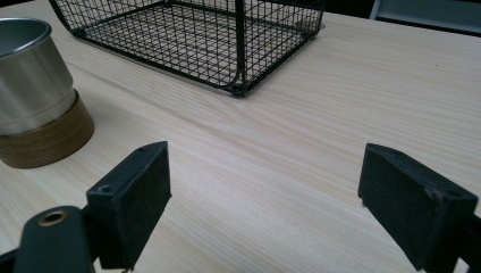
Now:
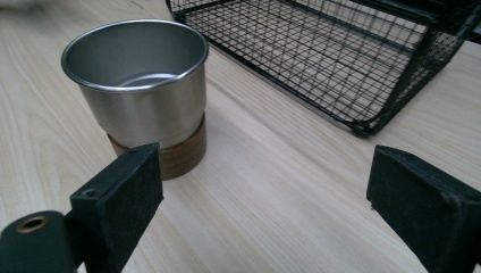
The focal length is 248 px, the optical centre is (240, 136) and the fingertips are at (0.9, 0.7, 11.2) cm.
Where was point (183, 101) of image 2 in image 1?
[35, 75]
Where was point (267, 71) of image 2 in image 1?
[157, 61]
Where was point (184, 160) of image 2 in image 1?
[61, 141]
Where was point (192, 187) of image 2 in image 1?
[75, 164]
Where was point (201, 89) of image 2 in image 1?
[54, 65]
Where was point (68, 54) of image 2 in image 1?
out of view
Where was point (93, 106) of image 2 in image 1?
out of view
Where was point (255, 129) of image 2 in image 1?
[143, 108]
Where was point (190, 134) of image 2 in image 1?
[61, 113]
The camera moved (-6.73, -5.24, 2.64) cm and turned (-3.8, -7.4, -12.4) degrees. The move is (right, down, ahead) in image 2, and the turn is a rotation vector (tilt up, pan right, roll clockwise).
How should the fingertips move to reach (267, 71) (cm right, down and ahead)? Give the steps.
In image 1: (157, 61)
Lens distortion: small
Corrected for the turn = (157, 61) rotated by (3.8, 7.4, 12.4) degrees = (209, 33)
Parallax in x = 209 - 267 = -58 px
Pixels from centre = 209 - 240 = -31 px
Depth = (focal length * move right - pixels from centre * move ahead) / parallax = (248 * (-6.73) - (-31) * 2.64) / (-58) = (-1669.04 - (-81.84)) / (-58) = -1587.2 / (-58) = 27.4 cm
Right of the camera = (x - centre x) * depth / focal length = (267 - 240) * 27.4 / 248 = 3.0 cm
Down from the camera = (y - centre y) * depth / focal length = (71 - 136) * 27.4 / 248 = -7.2 cm
Offset = (right, down, depth) - fingertips = (3.0, -7.2, 27.4) - (0.9, 0.7, 11.2) = (2.1, -7.9, 16.2) cm
Between the fingers? no
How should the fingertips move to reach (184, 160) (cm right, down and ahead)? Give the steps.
In image 1: (61, 141)
Lens distortion: small
Corrected for the turn = (61, 141) rotated by (3.8, 7.4, 12.4) degrees = (109, 92)
Parallax in x = 109 - 184 = -75 px
Pixels from centre = 109 - 240 = -131 px
Depth = (focal length * move right - pixels from centre * move ahead) / parallax = (248 * (-6.73) - (-131) * 2.64) / (-75) = (-1669.04 - (-345.84)) / (-75) = -1323.2 / (-75) = 17.6 cm
Right of the camera = (x - centre x) * depth / focal length = (184 - 240) * 17.6 / 248 = -4.0 cm
Down from the camera = (y - centre y) * depth / focal length = (160 - 136) * 17.6 / 248 = 1.7 cm
Offset = (right, down, depth) - fingertips = (-4.0, 1.7, 17.6) - (0.9, 0.7, 11.2) = (-4.9, 1.0, 6.4) cm
Between the fingers? no
